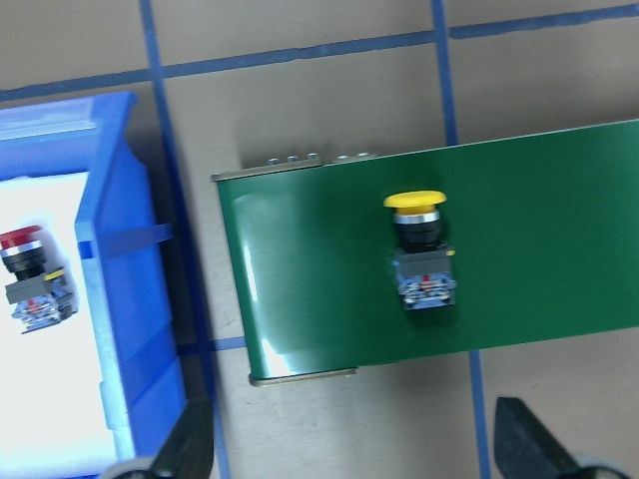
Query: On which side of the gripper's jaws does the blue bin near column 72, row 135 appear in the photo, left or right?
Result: left
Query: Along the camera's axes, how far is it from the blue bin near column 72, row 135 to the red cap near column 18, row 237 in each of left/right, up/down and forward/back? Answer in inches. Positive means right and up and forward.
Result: (-1.9, -2.9, 0.6)
